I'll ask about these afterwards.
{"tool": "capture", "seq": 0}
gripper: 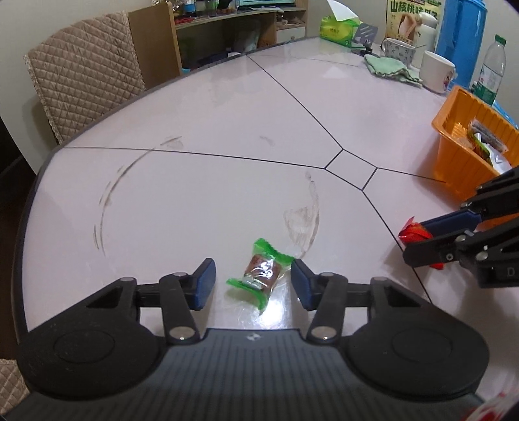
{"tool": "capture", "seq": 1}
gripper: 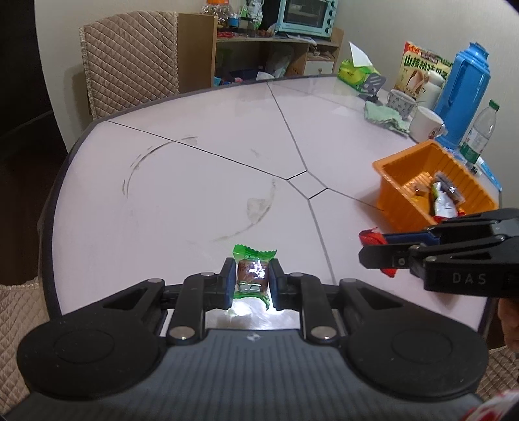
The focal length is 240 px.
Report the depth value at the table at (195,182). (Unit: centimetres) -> Approximately 33.0 cm
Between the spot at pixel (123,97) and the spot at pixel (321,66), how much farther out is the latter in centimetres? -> Approximately 38.9 cm
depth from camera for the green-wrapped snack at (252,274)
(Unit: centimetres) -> Approximately 13.9 cm
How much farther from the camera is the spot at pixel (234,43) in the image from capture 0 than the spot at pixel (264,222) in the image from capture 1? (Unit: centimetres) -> 88.2 cm
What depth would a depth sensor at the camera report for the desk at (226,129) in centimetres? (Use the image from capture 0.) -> Approximately 28.7 cm
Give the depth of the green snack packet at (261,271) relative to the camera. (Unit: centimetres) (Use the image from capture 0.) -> Approximately 15.6 cm
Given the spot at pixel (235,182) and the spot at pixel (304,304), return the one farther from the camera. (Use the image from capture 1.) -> The spot at pixel (235,182)
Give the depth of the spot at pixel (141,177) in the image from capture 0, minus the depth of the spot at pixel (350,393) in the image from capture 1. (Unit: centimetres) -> 20.4 cm
